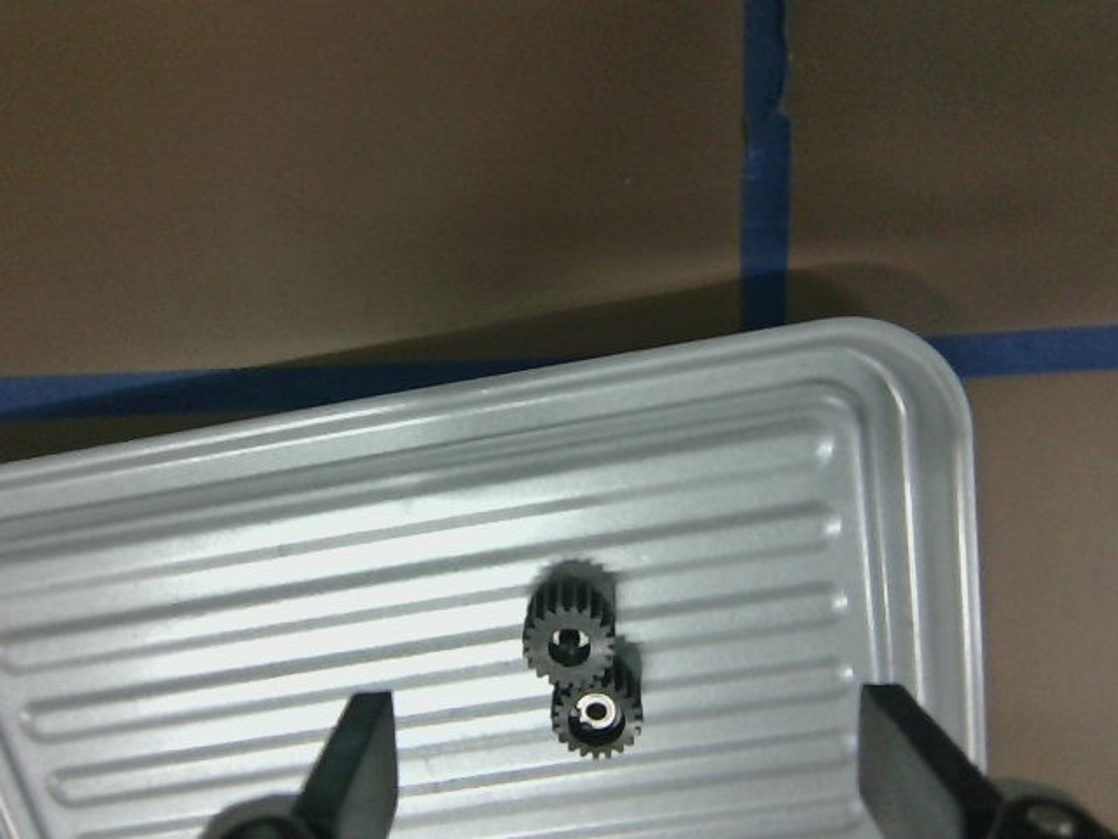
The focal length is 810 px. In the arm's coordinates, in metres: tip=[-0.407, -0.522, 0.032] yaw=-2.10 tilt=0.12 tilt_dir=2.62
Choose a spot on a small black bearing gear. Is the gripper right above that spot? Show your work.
Small black bearing gear: pixel (568, 624)
Spot straight below the gripper: (614, 648)
Error right in the picture ≈ -0.010 m
Error up in the picture ≈ 0.006 m
Picture right, in the arm's axes = (cos(yaw), sin(yaw)) = (cos(-2.10), sin(-2.10)) = (-0.505, -0.863)
Picture up, in the arm's axes = (-sin(yaw), cos(yaw)) = (0.863, -0.505)
Move = error right × picture right + error up × picture up = -0.010 × (-0.505, -0.863) + 0.006 × (0.863, -0.505) = (0.010, 0.006) m
Target = tip + move = (-0.407, -0.522) + (0.010, 0.006) = (-0.397, -0.516) m
Length of the move = √(0.010² + 0.006²) = 0.012 m
Lined up (within 0.02 m)? 0.012 < 0.02, so yes
